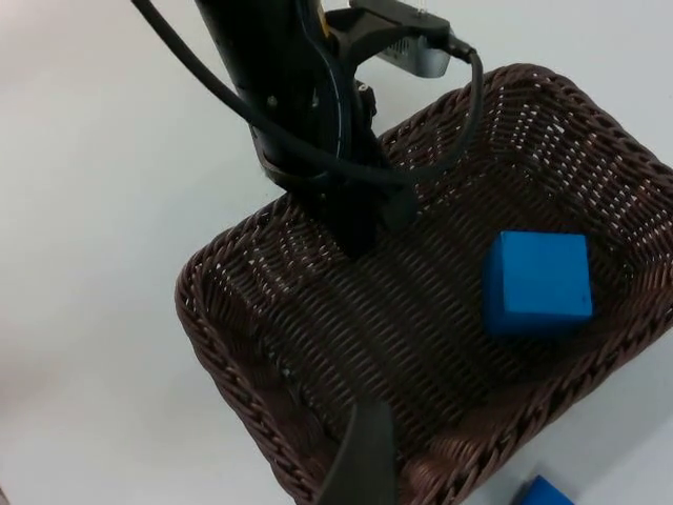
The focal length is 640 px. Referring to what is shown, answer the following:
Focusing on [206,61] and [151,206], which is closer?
[151,206]

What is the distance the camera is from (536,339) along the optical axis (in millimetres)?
410

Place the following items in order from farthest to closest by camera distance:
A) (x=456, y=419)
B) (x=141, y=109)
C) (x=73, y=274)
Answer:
1. (x=141, y=109)
2. (x=73, y=274)
3. (x=456, y=419)

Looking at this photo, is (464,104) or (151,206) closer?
(464,104)

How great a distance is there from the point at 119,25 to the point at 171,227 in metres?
0.208

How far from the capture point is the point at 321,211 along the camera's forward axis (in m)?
0.363

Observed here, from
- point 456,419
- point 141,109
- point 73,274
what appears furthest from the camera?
point 141,109

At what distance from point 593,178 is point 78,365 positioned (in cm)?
36.1

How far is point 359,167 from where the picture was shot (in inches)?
12.63

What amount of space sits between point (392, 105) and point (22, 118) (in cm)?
29.1

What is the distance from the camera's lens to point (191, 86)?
520 mm

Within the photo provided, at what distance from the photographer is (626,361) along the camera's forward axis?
354 millimetres

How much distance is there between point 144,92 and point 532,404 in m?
0.380

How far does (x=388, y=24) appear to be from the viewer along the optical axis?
343 mm

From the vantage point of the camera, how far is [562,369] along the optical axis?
14.13 inches

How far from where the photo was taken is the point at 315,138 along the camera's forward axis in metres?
0.324

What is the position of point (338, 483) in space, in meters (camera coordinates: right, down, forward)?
(0.000, 0.027, 0.083)

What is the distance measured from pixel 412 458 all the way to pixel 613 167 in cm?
22.6

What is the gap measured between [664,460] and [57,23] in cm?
56.7

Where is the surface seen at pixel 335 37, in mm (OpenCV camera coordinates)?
(0, -114, 315)

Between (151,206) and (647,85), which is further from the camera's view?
(647,85)

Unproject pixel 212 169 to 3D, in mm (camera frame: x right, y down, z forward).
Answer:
(-93, -77, 486)

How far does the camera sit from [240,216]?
468 millimetres
